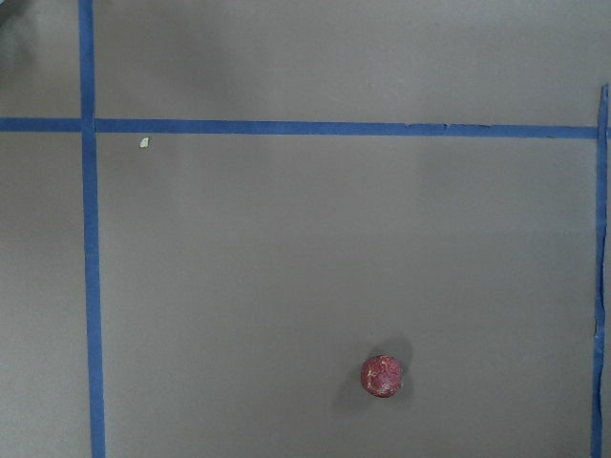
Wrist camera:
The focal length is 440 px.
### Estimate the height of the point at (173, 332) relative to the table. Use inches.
It's 0.0 inches up.

